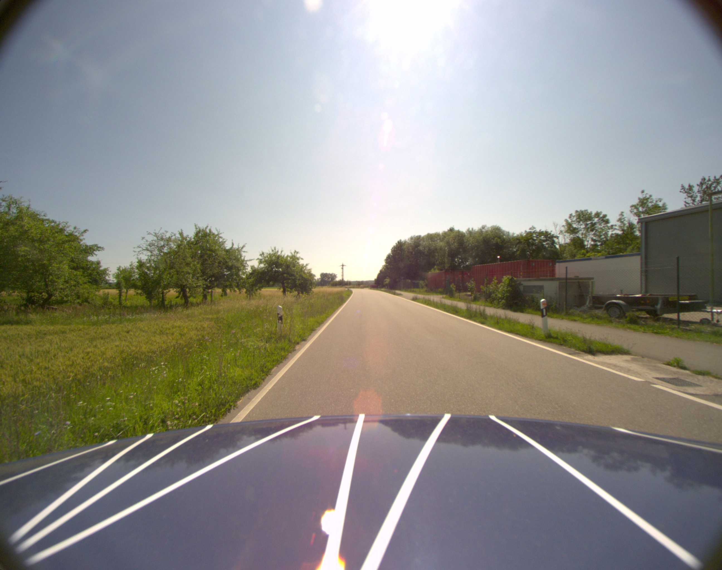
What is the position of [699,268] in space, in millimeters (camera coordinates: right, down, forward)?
(15606, -915, 11736)

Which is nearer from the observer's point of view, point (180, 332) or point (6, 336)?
point (180, 332)

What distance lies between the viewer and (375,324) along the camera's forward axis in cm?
1091

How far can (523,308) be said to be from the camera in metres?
12.9

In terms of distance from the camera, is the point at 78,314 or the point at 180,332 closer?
the point at 180,332

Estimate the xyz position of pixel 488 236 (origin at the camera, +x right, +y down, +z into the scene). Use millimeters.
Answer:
(28014, -11294, 56259)

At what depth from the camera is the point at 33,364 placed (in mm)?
3906

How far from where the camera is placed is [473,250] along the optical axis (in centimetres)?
6250

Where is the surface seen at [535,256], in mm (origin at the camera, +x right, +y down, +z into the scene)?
(38204, -6998, 55952)

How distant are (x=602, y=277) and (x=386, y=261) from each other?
51843mm

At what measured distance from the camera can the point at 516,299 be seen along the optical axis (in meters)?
13.5

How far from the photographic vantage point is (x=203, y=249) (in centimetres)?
2320

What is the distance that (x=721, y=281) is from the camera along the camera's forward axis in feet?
36.5

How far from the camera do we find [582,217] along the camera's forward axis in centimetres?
5041

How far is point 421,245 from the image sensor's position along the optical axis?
6827 centimetres

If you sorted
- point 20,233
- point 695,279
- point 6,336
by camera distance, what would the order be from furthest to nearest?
point 20,233 > point 695,279 > point 6,336

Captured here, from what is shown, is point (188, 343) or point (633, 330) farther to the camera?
point (633, 330)

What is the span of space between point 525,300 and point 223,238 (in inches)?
1124

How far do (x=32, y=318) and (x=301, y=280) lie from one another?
50.8ft

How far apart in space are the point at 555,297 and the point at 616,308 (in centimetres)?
251

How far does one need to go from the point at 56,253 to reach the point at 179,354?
14.6 m

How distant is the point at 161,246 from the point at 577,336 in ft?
78.6

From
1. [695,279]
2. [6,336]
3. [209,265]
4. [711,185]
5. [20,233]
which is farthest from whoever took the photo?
[711,185]
